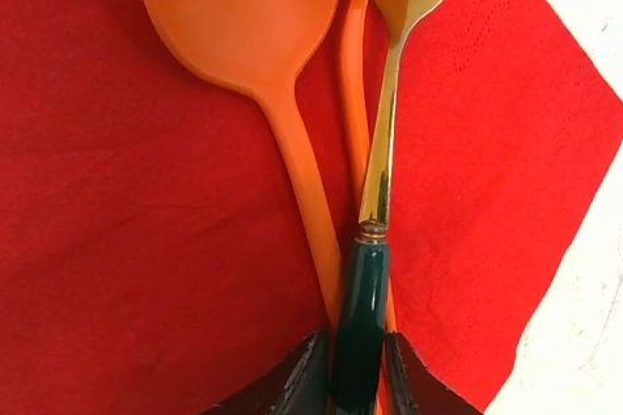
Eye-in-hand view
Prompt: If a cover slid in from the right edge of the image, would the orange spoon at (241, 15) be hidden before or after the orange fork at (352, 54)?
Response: after

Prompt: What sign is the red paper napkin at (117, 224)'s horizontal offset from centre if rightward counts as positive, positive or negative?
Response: negative

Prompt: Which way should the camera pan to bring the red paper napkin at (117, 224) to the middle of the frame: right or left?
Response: left

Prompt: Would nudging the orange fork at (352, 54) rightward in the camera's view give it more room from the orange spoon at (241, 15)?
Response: yes

